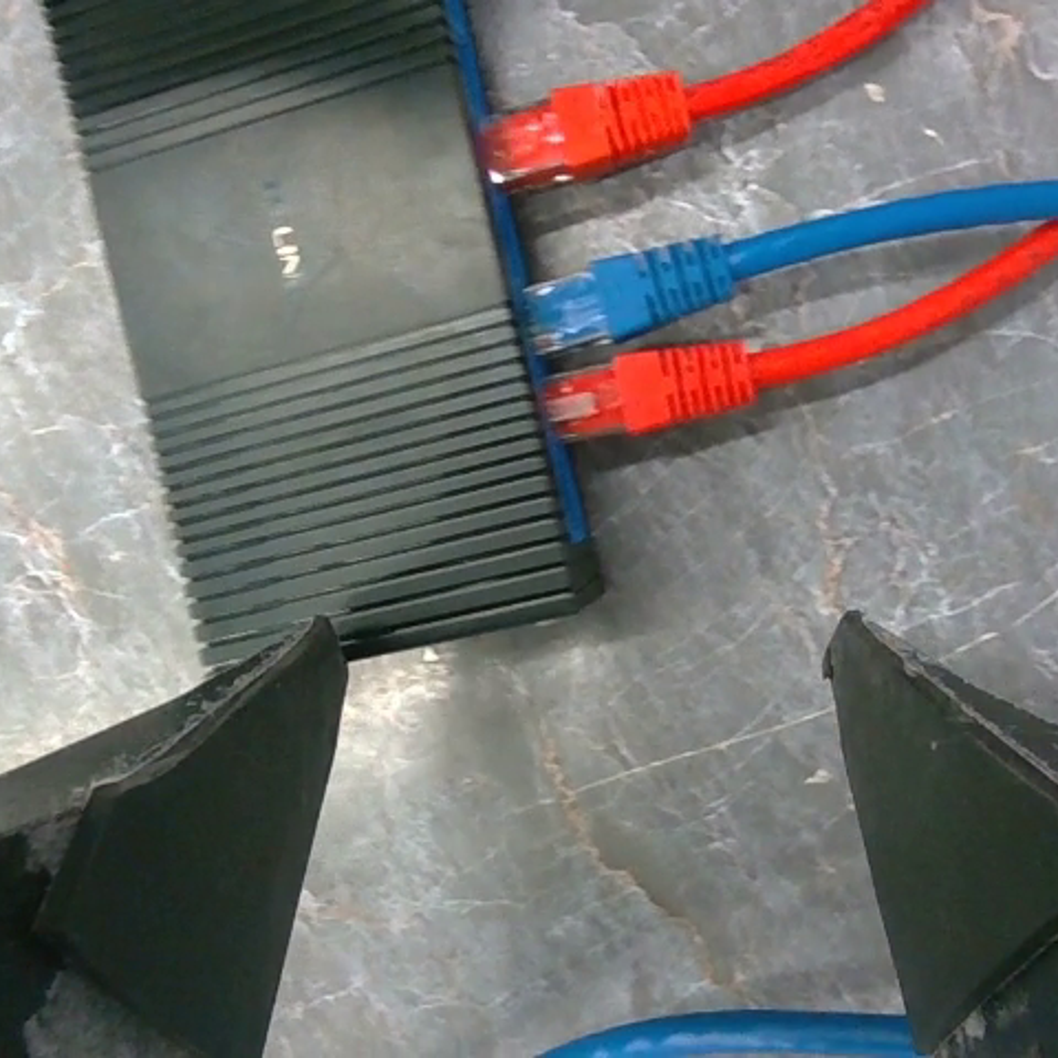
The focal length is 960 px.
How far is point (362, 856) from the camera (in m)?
0.188
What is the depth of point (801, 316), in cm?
16.8
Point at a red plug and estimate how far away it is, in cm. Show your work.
Position in the image: (602, 126)
Opposite edges: (483, 151), (688, 110)
Apparent size = sqrt((688 - 483)^2 + (151 - 110)^2) = 209 px
Actual size ≈ 3.4 cm
Depth = focal length * actual size / apparent size = 960 * 3.4 / 209 = 15.6 cm
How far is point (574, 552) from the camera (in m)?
0.156
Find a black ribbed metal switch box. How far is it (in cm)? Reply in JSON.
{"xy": [305, 221], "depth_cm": 15.2}
